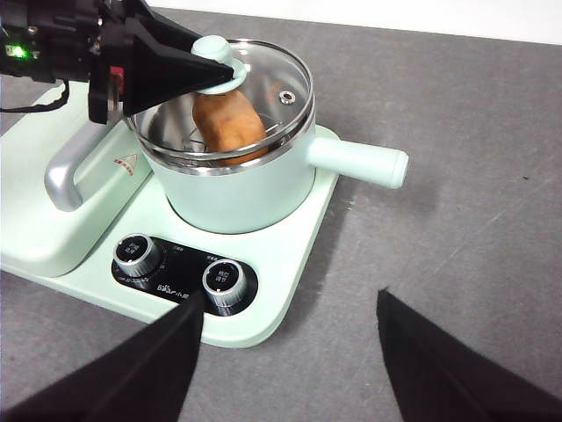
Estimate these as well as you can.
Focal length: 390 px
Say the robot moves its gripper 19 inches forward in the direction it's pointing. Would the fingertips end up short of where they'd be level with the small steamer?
no
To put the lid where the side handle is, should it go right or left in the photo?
right
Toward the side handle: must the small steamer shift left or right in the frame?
right
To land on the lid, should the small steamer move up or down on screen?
up
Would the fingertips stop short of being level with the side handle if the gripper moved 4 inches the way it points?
yes
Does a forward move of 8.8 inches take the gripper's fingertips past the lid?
no
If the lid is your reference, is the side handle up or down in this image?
down
